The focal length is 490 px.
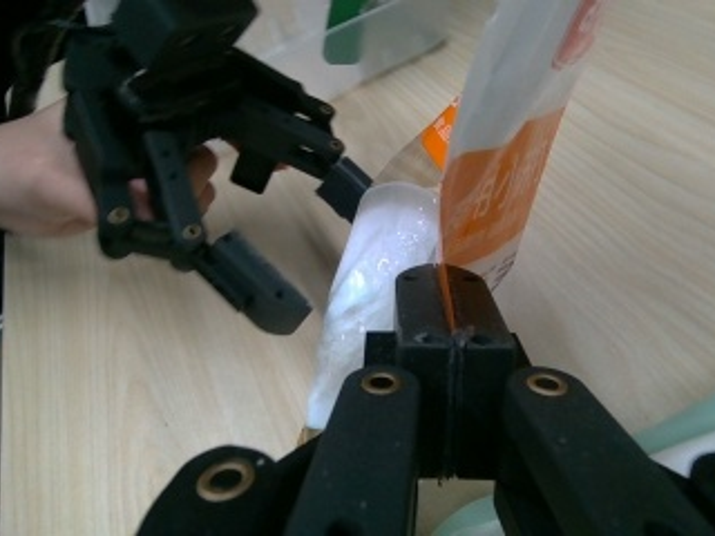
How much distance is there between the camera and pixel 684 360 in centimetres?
18.4

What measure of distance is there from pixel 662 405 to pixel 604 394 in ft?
0.067

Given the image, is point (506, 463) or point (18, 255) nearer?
point (506, 463)

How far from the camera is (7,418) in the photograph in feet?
0.838

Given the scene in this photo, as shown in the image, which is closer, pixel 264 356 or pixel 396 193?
pixel 396 193

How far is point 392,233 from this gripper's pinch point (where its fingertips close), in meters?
0.054

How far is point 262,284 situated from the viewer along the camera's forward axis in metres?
0.167

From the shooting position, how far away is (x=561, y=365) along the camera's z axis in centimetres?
19.6

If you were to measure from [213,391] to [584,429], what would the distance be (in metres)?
0.204

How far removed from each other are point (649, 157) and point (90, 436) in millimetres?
316

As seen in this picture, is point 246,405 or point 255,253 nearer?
point 255,253

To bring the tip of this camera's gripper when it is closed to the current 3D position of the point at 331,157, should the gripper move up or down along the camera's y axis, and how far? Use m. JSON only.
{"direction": "up", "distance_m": 0.058}

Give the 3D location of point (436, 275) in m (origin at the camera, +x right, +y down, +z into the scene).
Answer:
(0.018, 0.002, 0.109)

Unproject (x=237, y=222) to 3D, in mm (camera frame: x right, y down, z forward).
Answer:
(-73, -28, 304)

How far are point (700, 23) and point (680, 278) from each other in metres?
0.210

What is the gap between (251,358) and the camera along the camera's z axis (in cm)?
24.0

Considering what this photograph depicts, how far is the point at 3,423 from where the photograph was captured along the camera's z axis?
0.255 m

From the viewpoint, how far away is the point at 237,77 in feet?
0.712

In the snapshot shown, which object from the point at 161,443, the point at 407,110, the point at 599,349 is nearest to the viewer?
the point at 599,349

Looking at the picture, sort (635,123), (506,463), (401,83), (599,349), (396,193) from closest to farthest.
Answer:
(506,463) < (396,193) < (599,349) < (635,123) < (401,83)

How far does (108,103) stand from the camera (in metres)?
0.180

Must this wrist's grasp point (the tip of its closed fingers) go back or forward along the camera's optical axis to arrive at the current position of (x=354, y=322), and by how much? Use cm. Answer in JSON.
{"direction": "forward", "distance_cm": 4.1}

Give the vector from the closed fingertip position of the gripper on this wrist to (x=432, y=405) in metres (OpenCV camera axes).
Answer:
(-0.003, 0.014, -0.033)

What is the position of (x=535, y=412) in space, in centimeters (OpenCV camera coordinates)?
(2.4, 1.9, 6.4)

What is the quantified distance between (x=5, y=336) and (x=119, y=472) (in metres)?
0.132

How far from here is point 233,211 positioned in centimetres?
31.2

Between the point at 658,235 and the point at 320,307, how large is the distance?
167 mm
